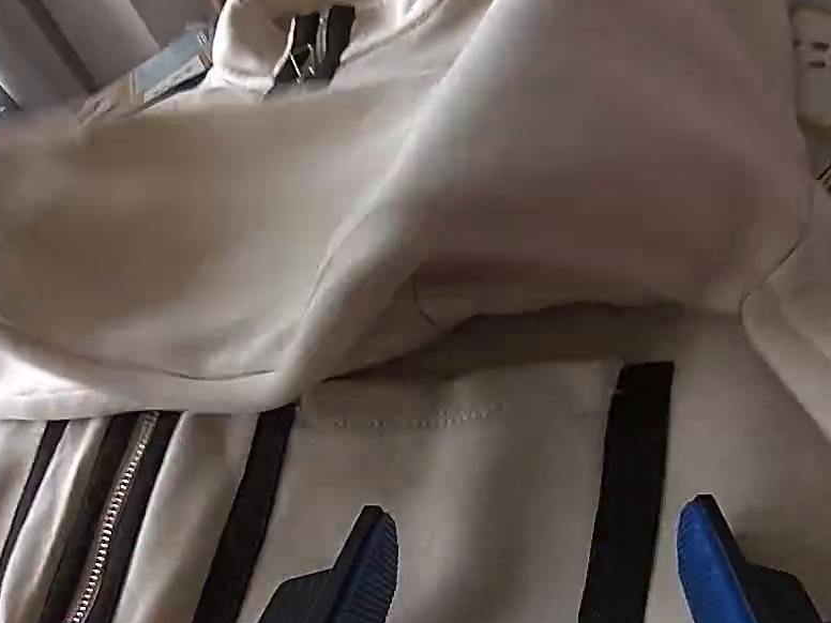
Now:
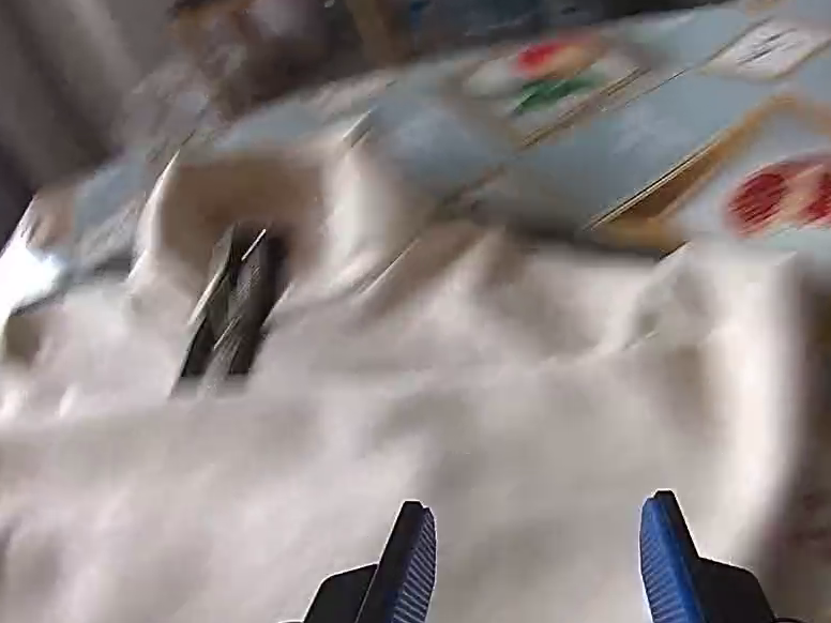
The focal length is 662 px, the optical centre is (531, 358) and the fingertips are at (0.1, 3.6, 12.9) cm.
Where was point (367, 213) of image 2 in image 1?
out of view
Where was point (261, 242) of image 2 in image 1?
[331, 12]
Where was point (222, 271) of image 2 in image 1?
[294, 41]
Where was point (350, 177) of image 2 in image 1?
out of view
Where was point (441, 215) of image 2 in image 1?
out of view
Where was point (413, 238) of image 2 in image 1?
out of view
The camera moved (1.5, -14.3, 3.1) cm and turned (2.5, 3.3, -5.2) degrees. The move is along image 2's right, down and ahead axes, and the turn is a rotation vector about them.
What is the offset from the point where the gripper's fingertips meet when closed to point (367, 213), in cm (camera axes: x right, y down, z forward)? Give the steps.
In image 1: out of view, so can't triangulate
Depth by eye ≈ 29.5 cm
Right of the camera ≈ -7.6 cm
Down from the camera ≈ -6.7 cm
From the fingertips = (right, down, depth) − fingertips = (-7.6, -6.7, 29.5) − (0.1, 3.6, 12.9) = (-7.7, -10.3, 16.6) cm
Is that point where the fingertips would close? no
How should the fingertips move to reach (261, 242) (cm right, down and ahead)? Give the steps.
In image 1: (331, 12)
Lens distortion: too large to triangulate
Depth by eye ≈ 32.2 cm
Right of the camera ≈ -14.1 cm
Down from the camera ≈ -6.1 cm
From the fingertips = (right, down, depth) − fingertips = (-14.1, -6.1, 32.2) − (0.1, 3.6, 12.9) = (-14.2, -9.7, 19.3) cm
Is that point where the fingertips would close? no
